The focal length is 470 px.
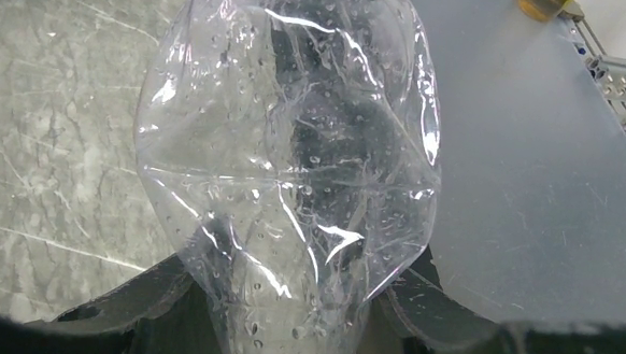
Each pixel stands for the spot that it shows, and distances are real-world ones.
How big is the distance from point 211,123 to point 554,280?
0.477 meters

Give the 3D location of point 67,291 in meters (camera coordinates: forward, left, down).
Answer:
(0.320, 0.170, 0.079)

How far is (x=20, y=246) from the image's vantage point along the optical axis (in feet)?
1.065

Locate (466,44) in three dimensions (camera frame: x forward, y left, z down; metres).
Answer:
(0.630, -0.209, -0.180)

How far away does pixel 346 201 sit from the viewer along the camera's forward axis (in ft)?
0.278

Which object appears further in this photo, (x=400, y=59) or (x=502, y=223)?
(x=502, y=223)

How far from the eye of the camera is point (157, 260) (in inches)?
13.81

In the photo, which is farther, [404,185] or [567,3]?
[567,3]

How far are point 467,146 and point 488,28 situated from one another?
0.249 m

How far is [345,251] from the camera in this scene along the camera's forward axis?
3.35 inches

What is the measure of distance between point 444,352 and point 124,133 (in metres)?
0.396

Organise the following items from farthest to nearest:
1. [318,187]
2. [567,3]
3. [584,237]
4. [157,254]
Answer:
[567,3]
[584,237]
[157,254]
[318,187]

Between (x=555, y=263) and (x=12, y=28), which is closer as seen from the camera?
(x=12, y=28)

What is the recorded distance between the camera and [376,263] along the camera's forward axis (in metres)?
0.088

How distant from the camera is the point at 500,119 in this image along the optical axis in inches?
22.43

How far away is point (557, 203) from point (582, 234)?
4.2 cm

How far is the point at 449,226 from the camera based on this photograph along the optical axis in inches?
17.93

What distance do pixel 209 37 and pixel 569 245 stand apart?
0.518 meters

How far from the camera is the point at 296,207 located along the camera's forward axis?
0.274 feet

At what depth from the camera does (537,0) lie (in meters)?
0.725

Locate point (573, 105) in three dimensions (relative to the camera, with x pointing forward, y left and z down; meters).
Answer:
(0.643, -0.365, -0.099)

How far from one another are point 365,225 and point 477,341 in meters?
0.045

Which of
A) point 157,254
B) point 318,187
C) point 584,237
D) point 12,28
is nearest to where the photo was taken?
point 318,187
